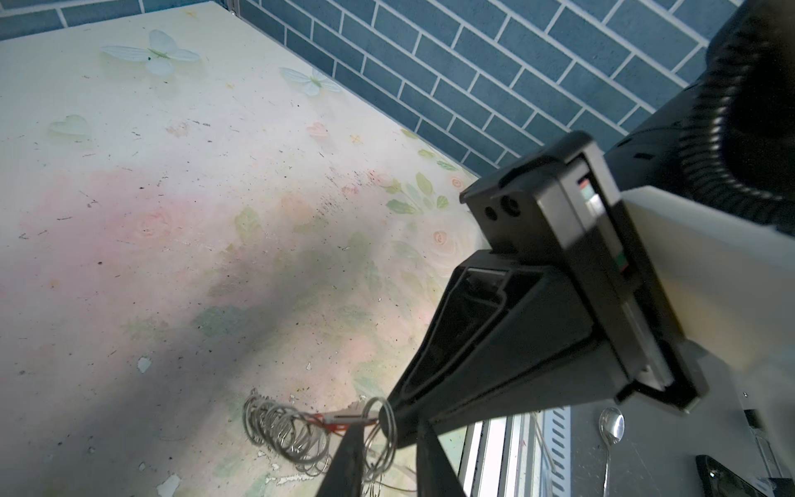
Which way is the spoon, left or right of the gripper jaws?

right

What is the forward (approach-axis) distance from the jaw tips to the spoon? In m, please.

0.167 meters

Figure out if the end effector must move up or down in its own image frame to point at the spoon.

down

